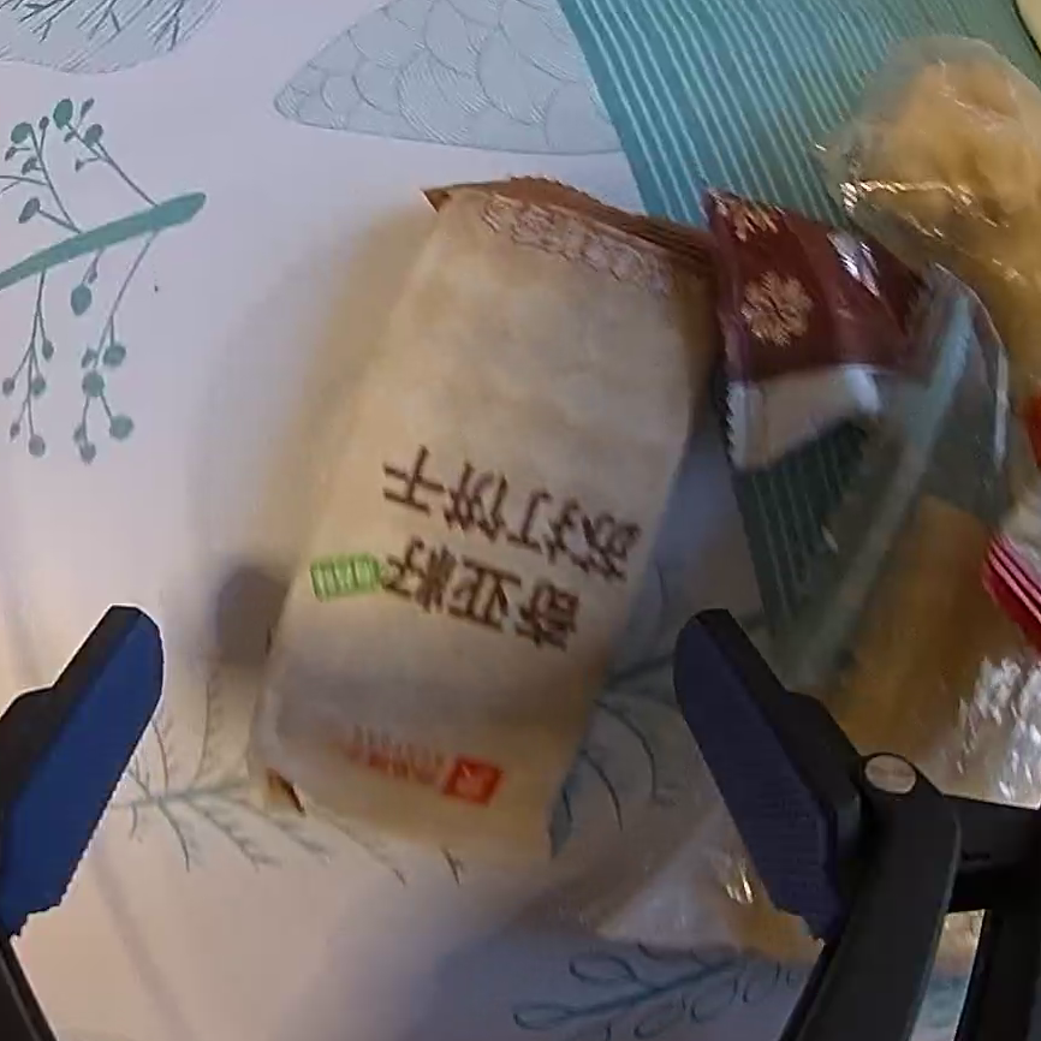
### A gripper sweeps horizontally across the image from the right edge to the left edge. Which does it pass first, the beige cracker pack or the dark brown packet at <789, 319>?
the dark brown packet

### If the robot finishes with the beige cracker pack and moves on to the dark brown packet at <789, 319>, is its sideways motion in the image to the left or right?
right

